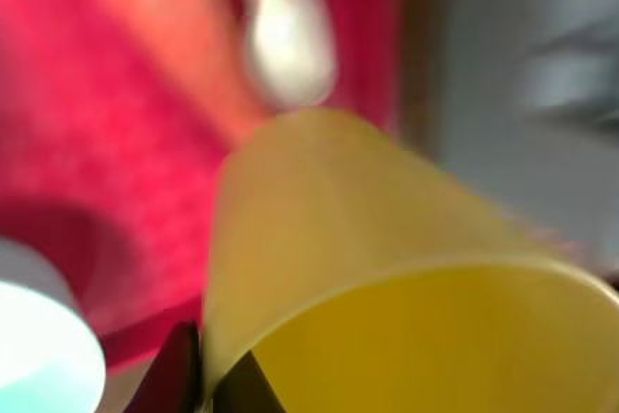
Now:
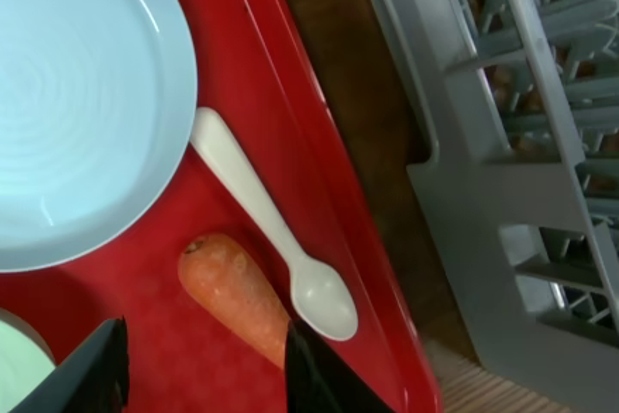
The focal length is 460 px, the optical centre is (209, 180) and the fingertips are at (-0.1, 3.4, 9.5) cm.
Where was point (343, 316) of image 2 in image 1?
[308, 67]
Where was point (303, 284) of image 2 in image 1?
[275, 12]
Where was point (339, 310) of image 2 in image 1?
[305, 60]
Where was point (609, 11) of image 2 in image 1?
out of view
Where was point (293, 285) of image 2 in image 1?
[264, 10]
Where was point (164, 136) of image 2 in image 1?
out of view
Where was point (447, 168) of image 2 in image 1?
out of view
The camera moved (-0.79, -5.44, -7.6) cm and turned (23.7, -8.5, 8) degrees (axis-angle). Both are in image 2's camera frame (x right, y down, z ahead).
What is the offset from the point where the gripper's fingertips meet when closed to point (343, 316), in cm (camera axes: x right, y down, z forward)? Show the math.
Same point in image 1: (308, 67)
Lens distortion: small
With the camera's turn undone = (308, 67) rotated by (-23.7, 8.5, -8) degrees = (376, 241)
Parallax in y = 241 - 316 = -75 px
Pixels from centre = 241 - 180 = 61 px
Depth = (focal length * move down - pixels from centre * move ahead) / parallax = (460 * (-5.44) - 61 * (-7.6)) / (-75) = (-2502.4 - (-463.6)) / (-75) = -2038.8 / (-75) = 27.2 cm
Right of the camera = (x - centre x) * depth / focal length = (343 - 209) * 27.2 / 460 = 7.9 cm
Down from the camera = (y - centre y) * depth / focal length = (316 - 180) * 27.2 / 460 = 8.0 cm
From the fingertips = (right, down, depth) - fingertips = (7.9, 8.0, 27.2) - (-0.1, 3.4, 9.5) = (8.0, 4.6, 17.7) cm
Is that point where the fingertips would close? no
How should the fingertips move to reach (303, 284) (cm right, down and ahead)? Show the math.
Same point in image 1: (275, 12)
Lens distortion: small
With the camera's turn undone = (275, 12) rotated by (-23.7, 8.5, -8) degrees = (330, 195)
Parallax in y = 195 - 284 = -89 px
Pixels from centre = 195 - 180 = 15 px
Depth = (focal length * move down - pixels from centre * move ahead) / parallax = (460 * (-5.44) - 15 * (-7.6)) / (-89) = (-2502.4 - (-114)) / (-89) = -2388.4 / (-89) = 26.8 cm
Right of the camera = (x - centre x) * depth / focal length = (303 - 209) * 26.8 / 460 = 5.5 cm
Down from the camera = (y - centre y) * depth / focal length = (284 - 180) * 26.8 / 460 = 6.1 cm
From the fingertips = (right, down, depth) - fingertips = (5.5, 6.1, 26.8) - (-0.1, 3.4, 9.5) = (5.6, 2.7, 17.3) cm
Is that point where the fingertips would close? no
